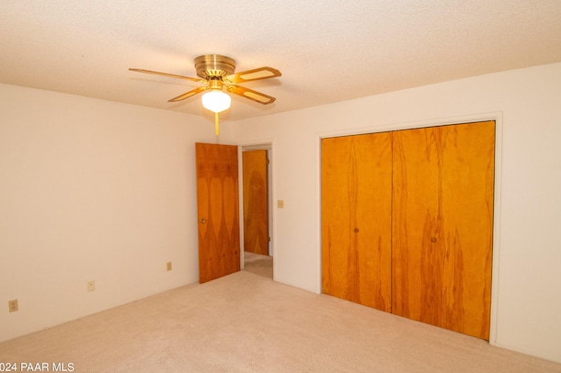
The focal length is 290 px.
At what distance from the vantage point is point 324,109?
3.52 meters

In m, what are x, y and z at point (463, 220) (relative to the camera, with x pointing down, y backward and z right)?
(0.32, -2.66, 1.70)

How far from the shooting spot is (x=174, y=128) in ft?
12.7

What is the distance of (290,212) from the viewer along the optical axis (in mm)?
3926

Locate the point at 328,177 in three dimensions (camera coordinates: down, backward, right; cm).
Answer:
(-11, -356, 60)

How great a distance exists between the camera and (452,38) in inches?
71.2

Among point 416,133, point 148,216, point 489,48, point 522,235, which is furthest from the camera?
point 148,216

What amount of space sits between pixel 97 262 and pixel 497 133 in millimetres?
4186

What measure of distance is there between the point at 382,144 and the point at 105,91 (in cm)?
293

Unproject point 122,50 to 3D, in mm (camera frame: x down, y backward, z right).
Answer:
(-907, -1909, -1056)

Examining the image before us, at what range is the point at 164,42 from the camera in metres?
1.79

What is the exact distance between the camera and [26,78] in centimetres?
246

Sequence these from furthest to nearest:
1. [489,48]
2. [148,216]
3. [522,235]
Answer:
1. [148,216]
2. [522,235]
3. [489,48]

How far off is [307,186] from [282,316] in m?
1.59

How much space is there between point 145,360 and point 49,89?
2.71 meters

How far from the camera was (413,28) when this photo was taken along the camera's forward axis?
1685 mm

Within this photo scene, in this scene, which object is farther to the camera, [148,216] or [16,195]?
[148,216]

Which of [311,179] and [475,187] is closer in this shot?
[475,187]

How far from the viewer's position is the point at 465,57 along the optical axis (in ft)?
6.92

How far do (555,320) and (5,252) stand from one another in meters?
4.74

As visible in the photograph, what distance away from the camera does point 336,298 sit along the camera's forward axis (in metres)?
3.51

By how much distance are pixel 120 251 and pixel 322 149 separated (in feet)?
9.00
